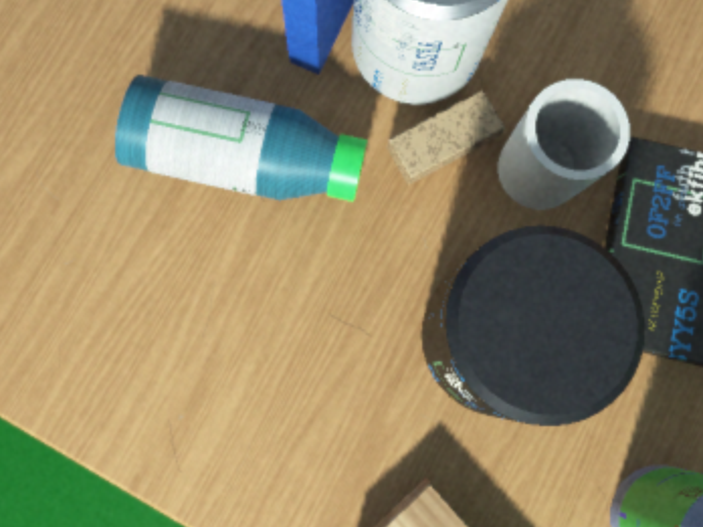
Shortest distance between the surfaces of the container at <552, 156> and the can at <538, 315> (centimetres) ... 2.7
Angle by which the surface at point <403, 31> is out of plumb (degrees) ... 0
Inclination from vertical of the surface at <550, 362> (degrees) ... 90
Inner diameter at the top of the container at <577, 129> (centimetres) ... 3.6
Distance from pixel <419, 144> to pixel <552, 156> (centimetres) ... 7.0
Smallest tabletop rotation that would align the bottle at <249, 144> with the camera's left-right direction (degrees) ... 13
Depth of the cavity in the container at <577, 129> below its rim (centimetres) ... 7.5
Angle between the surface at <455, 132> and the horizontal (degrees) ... 0
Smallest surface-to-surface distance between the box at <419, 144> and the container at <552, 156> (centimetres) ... 0.4
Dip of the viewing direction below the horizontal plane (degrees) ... 83
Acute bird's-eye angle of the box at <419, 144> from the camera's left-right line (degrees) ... 29
